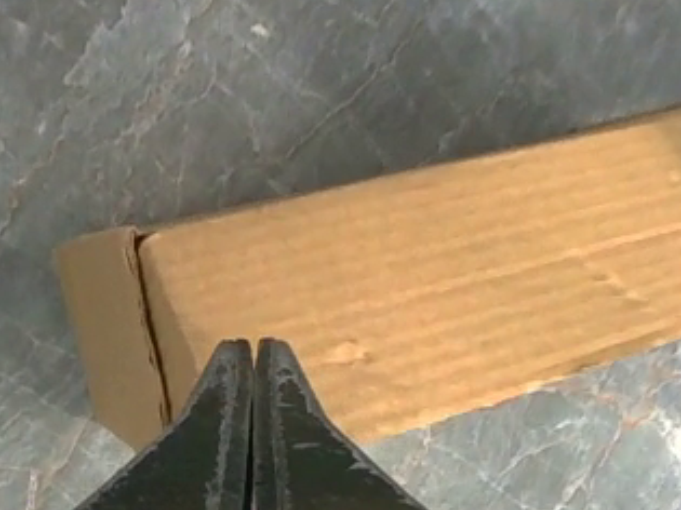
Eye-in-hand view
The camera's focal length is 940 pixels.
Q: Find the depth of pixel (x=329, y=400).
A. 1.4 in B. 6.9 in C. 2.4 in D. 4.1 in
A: B. 6.9 in
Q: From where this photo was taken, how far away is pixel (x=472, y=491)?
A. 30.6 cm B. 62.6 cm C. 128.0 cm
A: A. 30.6 cm
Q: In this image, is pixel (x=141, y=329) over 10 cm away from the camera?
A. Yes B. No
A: A. Yes
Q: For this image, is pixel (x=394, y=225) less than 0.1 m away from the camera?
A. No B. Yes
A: A. No
